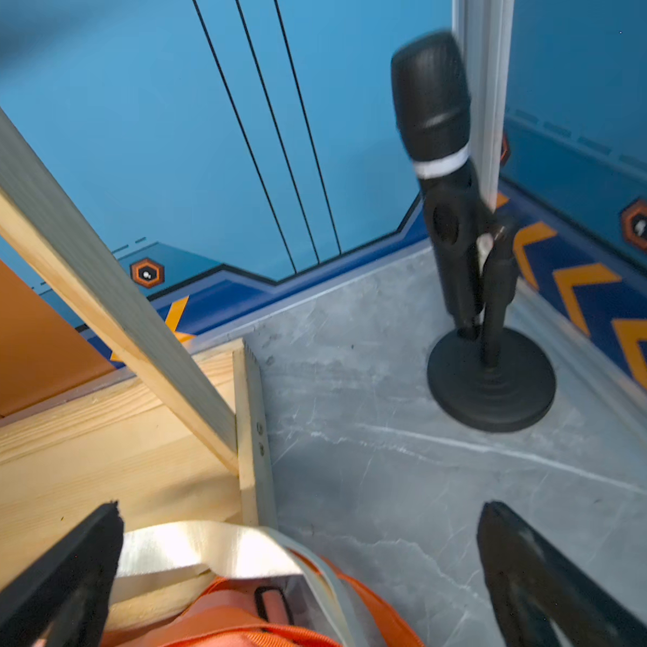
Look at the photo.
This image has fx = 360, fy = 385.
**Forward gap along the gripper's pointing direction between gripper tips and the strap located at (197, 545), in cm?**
Roughly 11 cm.

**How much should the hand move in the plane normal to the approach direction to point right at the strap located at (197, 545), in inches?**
Left by 3 in, down by 7 in.

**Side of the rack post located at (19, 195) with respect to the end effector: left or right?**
Left.

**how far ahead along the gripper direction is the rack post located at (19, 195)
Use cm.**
Roughly 11 cm.

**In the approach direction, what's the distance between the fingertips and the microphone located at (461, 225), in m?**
Roughly 0.20 m.

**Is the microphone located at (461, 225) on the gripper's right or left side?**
Right.

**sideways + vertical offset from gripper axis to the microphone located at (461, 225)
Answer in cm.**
Right by 11 cm, up by 3 cm.

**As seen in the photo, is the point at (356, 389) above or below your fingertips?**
Above.

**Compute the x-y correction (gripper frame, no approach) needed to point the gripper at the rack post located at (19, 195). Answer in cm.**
Left by 14 cm, up by 6 cm.

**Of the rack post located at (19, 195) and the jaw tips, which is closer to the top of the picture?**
The rack post located at (19, 195).

